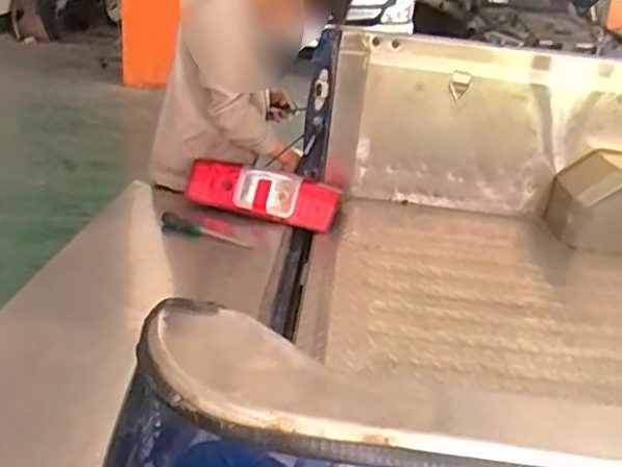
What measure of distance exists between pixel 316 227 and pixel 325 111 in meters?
0.325

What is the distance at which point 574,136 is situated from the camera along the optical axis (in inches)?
71.83

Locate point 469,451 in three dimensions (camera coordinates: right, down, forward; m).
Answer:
(0.069, 0.096, 0.278)

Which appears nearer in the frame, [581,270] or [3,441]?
[3,441]

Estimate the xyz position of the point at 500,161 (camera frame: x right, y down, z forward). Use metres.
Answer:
(0.525, -0.201, 1.761)

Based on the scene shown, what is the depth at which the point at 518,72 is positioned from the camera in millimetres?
1661

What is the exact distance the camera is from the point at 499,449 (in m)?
0.279

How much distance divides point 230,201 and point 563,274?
89.0cm

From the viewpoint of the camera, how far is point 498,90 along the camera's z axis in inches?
66.33

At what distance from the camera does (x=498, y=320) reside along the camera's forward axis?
4.398ft

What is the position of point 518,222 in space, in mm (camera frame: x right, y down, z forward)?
(595, -31, 1825)

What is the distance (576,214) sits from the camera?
5.241 ft

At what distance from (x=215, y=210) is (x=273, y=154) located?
0.241m

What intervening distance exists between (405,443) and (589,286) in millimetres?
1355

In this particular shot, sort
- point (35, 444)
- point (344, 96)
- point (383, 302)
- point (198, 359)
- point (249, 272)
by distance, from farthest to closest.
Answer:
point (344, 96), point (249, 272), point (383, 302), point (35, 444), point (198, 359)

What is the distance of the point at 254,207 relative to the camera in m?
1.697

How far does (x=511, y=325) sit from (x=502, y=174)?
1.943 ft

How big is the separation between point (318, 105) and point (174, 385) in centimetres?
149.0

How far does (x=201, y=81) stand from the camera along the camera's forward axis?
1614 mm

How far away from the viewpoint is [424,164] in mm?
1805

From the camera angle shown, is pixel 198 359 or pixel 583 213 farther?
pixel 583 213

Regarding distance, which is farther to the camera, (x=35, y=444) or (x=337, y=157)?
(x=337, y=157)

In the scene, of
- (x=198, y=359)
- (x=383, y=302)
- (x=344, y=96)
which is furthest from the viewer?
(x=344, y=96)
